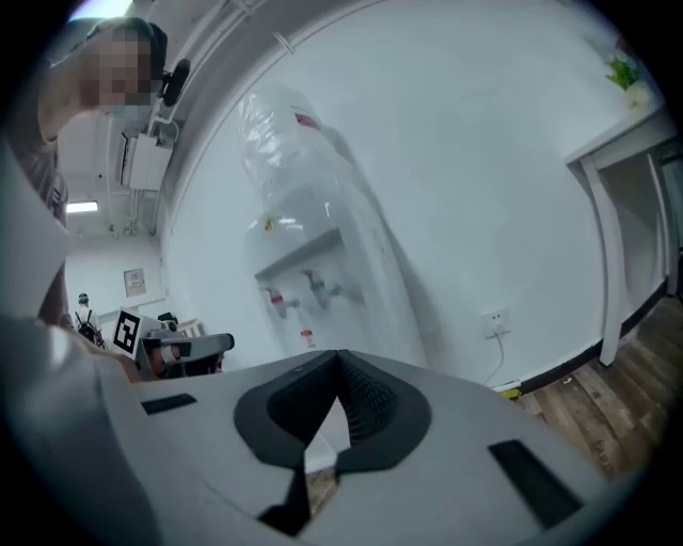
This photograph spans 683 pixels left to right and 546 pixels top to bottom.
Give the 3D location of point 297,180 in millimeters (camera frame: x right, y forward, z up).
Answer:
(-106, 359, 221)

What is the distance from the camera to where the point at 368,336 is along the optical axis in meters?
0.28

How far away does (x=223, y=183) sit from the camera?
0.89 meters

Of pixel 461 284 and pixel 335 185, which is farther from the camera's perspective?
pixel 461 284

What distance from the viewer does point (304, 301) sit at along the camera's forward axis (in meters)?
0.34

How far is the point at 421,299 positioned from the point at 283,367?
0.48 m

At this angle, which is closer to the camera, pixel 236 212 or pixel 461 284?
pixel 461 284

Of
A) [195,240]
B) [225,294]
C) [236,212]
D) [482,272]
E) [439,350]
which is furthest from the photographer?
[195,240]

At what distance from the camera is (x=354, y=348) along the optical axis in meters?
0.30

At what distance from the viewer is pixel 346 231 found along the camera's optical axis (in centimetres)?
24.6

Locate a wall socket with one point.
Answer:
[493, 318]

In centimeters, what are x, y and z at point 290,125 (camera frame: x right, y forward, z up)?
(-13.0, 32.9, 38.2)

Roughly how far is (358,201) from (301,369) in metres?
0.30

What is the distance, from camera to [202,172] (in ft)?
3.52

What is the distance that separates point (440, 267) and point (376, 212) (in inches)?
10.01

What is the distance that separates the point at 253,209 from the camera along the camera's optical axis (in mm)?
756

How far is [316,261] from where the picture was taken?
1.020 feet

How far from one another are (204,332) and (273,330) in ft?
5.85
